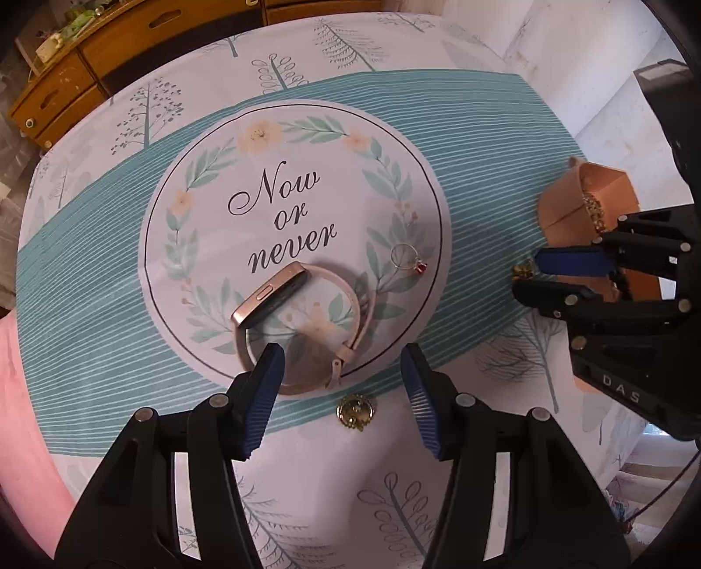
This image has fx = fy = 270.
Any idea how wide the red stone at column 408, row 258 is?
0.021 m

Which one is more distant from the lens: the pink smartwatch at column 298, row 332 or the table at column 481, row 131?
the table

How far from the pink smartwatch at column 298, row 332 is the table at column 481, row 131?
0.208 m

